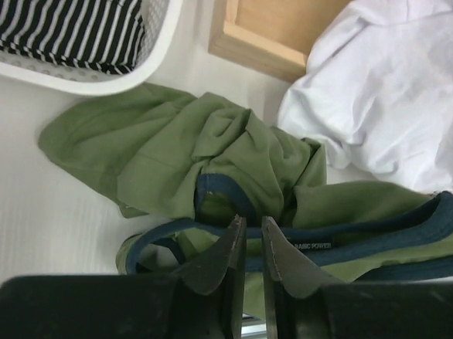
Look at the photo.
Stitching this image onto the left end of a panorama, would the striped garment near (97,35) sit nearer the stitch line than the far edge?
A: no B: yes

A

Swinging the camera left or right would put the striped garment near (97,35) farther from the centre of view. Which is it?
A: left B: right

B

